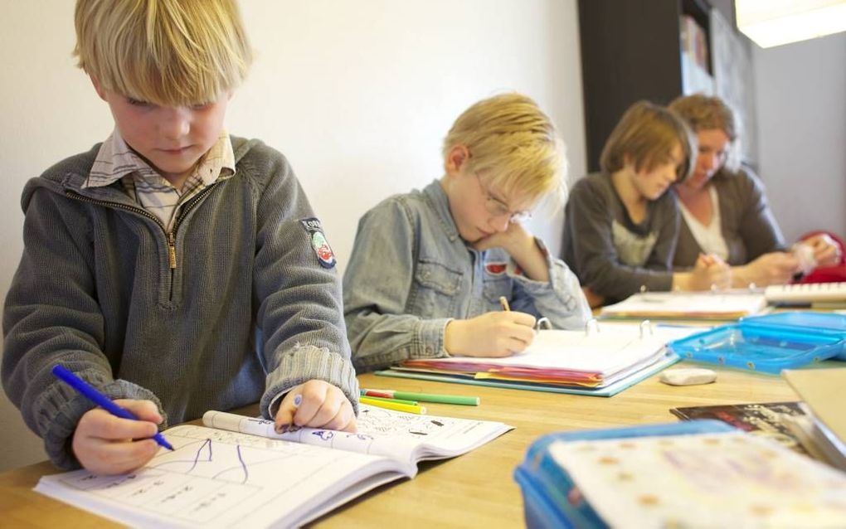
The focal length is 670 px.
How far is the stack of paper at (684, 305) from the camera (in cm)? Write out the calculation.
Opposite edges: (602, 308), (767, 307)
Actual span across the view: about 34.7 cm
Span in pixels = sqrt((767 - 602)^2 + (308 - 307)^2) = 165 px
Distance from the camera = focal length * actual span / span in pixels = 670 * 34.7 / 165 = 140.9 cm
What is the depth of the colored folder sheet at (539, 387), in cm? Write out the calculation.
Opposite edges: (380, 375), (678, 360)
Actual span across the view: about 38.4 cm
Span in pixels = sqrt((678 - 380)^2 + (375 - 360)^2) = 298 px
Distance from the camera = focal length * actual span / span in pixels = 670 * 38.4 / 298 = 86.3 cm
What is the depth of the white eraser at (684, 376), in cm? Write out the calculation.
Opposite edges: (659, 377), (717, 377)
Actual span across the view: about 7.0 cm
Span in pixels = 717 - 659 = 58 px
Distance from the camera = focal length * actual span / span in pixels = 670 * 7.0 / 58 = 80.9 cm
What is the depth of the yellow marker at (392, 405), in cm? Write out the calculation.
Opposite edges: (359, 401), (425, 410)
Actual span across the view: about 7.3 cm
Span in pixels = sqrt((425 - 359)^2 + (410 - 401)^2) = 67 px
Distance from the camera = focal length * actual span / span in pixels = 670 * 7.3 / 67 = 73.0 cm
